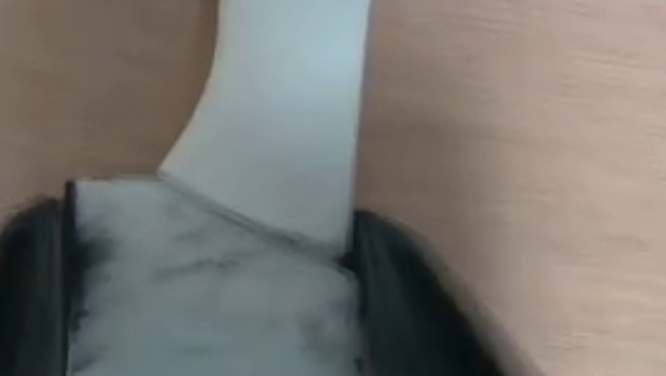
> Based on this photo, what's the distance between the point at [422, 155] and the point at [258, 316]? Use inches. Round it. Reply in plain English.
As the crow flies, the point at [422, 155] to the point at [258, 316] is 2 in.
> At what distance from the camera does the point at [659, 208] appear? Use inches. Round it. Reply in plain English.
From the viewpoint of this photo, the point at [659, 208] is 7 in away.
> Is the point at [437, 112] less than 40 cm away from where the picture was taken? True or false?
True.
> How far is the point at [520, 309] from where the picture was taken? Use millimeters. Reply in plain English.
Looking through the camera, the point at [520, 309] is about 160 mm away.
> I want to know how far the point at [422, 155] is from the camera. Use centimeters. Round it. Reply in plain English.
Relative to the camera, the point at [422, 155] sits at a depth of 16 cm.
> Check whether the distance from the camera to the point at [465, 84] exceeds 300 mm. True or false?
False.
